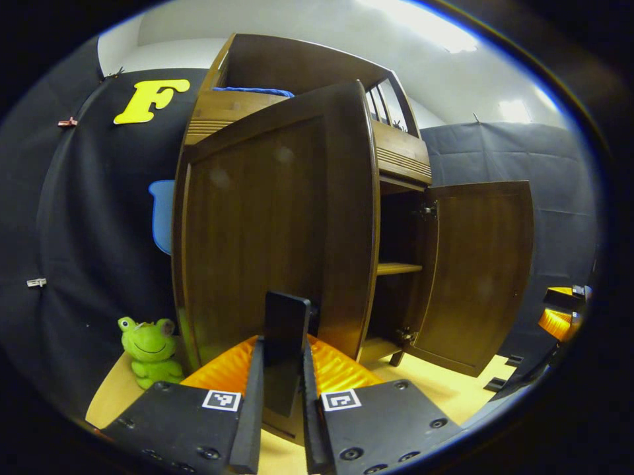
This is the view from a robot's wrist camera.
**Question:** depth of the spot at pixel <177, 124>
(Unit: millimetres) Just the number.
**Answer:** 580

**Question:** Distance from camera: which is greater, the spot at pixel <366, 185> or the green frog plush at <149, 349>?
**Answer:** green frog plush at <149, 349>

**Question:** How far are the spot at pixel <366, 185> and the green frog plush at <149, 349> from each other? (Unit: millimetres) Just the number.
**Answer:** 554

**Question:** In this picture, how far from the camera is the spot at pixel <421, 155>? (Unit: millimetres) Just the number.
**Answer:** 480

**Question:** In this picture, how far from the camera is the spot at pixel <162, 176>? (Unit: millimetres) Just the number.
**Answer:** 585

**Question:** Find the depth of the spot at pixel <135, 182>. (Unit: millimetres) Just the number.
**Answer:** 532

